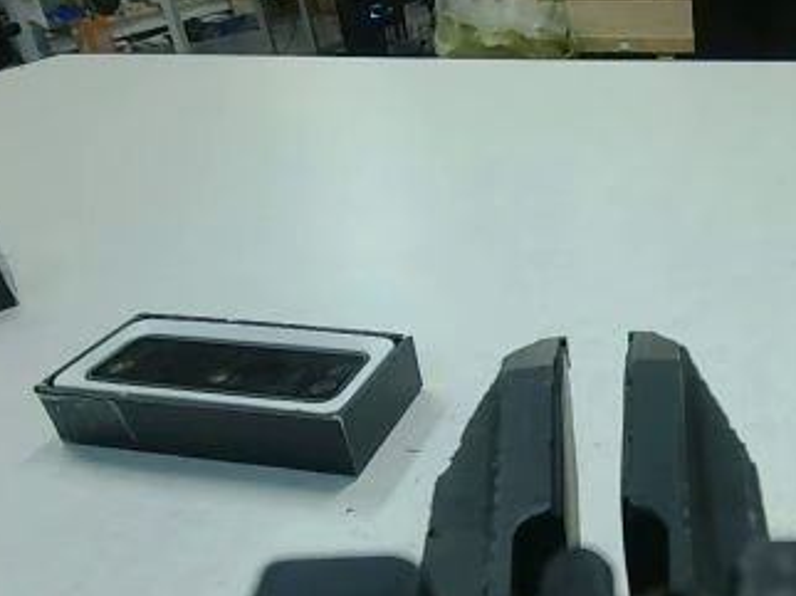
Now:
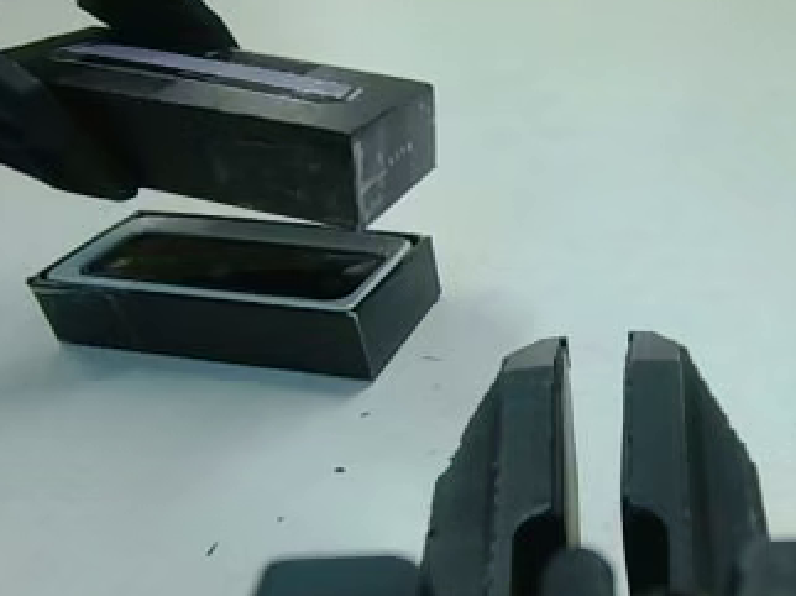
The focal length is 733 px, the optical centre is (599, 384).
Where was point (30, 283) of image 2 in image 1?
[37, 390]
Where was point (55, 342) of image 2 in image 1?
[58, 445]
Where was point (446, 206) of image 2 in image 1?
[429, 301]
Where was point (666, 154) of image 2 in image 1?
[637, 240]
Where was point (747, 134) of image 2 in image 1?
[713, 219]
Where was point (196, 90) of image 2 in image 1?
moved
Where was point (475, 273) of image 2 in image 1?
[456, 364]
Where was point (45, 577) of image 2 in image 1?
out of view
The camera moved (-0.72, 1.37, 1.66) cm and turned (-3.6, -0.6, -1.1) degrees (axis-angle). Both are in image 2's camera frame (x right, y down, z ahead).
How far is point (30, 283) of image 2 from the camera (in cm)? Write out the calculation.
Same point in image 1: (37, 390)
Lens distortion: small
Without the rotation = (37, 390) rotated by (3.6, 0.6, 1.1) degrees = (48, 333)
Parallax in y = 333 − 283 = 50 px
Pixels from centre = 333 − 384 = -51 px
Depth = (focal length × move down − pixels from centre × move ahead) / parallax = (733 × 1.37 − (-51) × 1.66) / 50 = (1004.21 − (-84.66)) / 50 = 1088.87 / 50 = 21.8 cm
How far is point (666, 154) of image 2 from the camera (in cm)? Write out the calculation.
Same point in image 1: (637, 240)
Lens distortion: small
Without the rotation = (637, 240) rotated by (3.6, 0.6, 1.1) degrees = (649, 192)
Parallax in y = 192 − 154 = 38 px
Pixels from centre = 192 − 384 = -192 px
Depth = (focal length × move down − pixels from centre × move ahead) / parallax = (733 × 1.37 − (-192) × 1.66) / 38 = (1004.21 − (-318.72)) / 38 = 1322.93 / 38 = 34.8 cm
